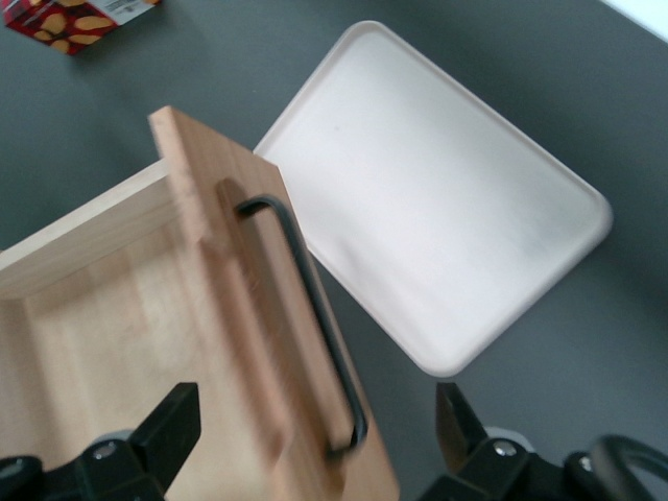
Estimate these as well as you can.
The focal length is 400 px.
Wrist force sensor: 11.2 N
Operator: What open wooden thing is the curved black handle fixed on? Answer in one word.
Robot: Drawer
Operator: I'd like to know which is nearer the camera: the handle @ column 320, row 314 or the spot at pixel column 153, row 161.
Robot: The handle @ column 320, row 314.
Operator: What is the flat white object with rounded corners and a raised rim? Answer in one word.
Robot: Tray
Operator: What's the distance to the spot at pixel column 66, row 182 from the camera position (cm)?
Robot: Roughly 68.0 centimeters.
Operator: Judging from the image, how far is the spot at pixel column 591, row 67 from the handle @ column 320, row 314 (cm)?
Robot: Roughly 42.6 centimeters.
Operator: How far from the camera would you say the spot at pixel column 477, row 95 is (cm)?
Robot: Roughly 46.8 centimeters.
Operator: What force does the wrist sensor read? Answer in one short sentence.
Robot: The wrist force sensor reads 11.2 N.
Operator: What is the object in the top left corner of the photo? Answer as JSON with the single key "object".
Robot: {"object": "red box"}
